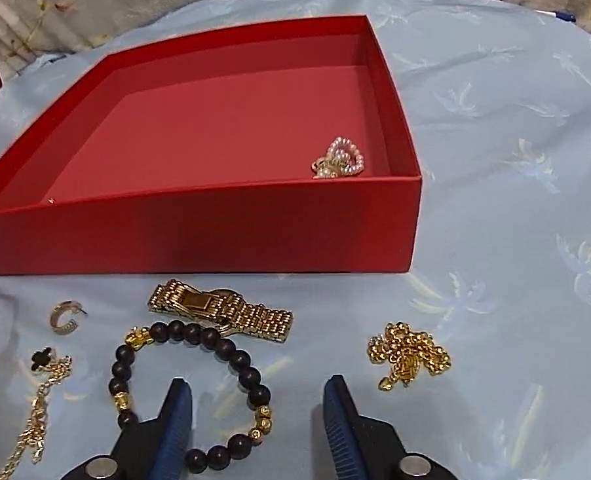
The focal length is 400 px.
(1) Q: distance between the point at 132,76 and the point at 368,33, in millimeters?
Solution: 221 mm
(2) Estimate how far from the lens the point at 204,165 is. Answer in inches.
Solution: 10 in
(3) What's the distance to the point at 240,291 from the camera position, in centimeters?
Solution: 17 cm
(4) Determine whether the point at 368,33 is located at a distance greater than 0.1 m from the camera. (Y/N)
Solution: Y
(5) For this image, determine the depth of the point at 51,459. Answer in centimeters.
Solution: 12 cm
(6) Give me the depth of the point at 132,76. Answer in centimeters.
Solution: 35 cm
